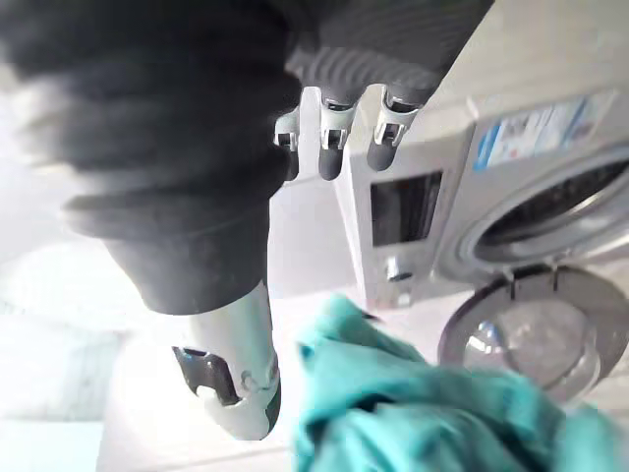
[request] How far from point (470,423) is point (482,219)?
a. 386 millimetres
b. 202 millimetres
[reply] a. 386 millimetres
[request] Say whether point (498,205) is located less than 200 millimetres from the camera that shot this.
a. No
b. Yes
[reply] a. No
[request] What is the depth value of point (589,161)?
a. 188 millimetres
b. 360 millimetres
[reply] b. 360 millimetres
[request] Taking point (264,266) as the closer one, how much farther is point (482,219)?
a. 822 millimetres
b. 357 millimetres
c. 542 millimetres
[reply] b. 357 millimetres
[request] quick check: point (470,423) or point (559,230) closer to cam?
a. point (559,230)
b. point (470,423)
[reply] b. point (470,423)
[request] I'd like the distance from the camera to point (606,302).
a. 426 millimetres
b. 667 millimetres
[reply] b. 667 millimetres
